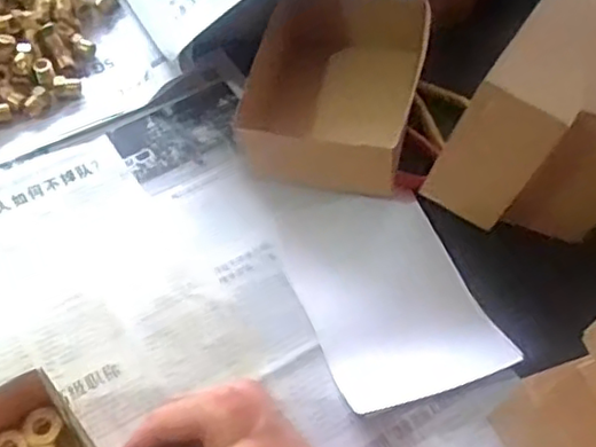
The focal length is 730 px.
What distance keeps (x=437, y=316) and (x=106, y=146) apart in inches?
10.90

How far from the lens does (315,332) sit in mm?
477

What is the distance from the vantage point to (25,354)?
0.443m

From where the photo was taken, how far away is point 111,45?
0.619 m

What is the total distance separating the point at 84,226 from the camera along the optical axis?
20.22 inches

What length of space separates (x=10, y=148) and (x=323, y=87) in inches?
9.85

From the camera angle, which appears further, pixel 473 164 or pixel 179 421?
pixel 473 164

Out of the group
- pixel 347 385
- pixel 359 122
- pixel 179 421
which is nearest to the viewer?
pixel 179 421

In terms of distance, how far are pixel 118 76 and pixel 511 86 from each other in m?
0.319

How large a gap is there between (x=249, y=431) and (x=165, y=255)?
179 millimetres

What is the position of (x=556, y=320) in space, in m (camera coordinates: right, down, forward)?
(0.196, 0.074, 0.591)

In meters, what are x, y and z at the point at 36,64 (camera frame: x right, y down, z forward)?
(-0.216, -0.131, 0.575)

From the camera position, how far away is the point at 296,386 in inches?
17.96

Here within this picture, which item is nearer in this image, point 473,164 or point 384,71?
point 473,164

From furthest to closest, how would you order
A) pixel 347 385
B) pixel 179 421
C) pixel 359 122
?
pixel 359 122 > pixel 347 385 > pixel 179 421

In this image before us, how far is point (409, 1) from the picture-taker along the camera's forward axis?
0.567m

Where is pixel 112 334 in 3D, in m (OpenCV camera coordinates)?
(-0.121, 0.072, 0.462)

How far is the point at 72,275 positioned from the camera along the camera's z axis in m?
0.485

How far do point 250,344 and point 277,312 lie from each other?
29 mm

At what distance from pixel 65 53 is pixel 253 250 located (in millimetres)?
250

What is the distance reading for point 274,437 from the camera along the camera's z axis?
1.199 feet

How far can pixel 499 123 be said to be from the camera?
17.97 inches
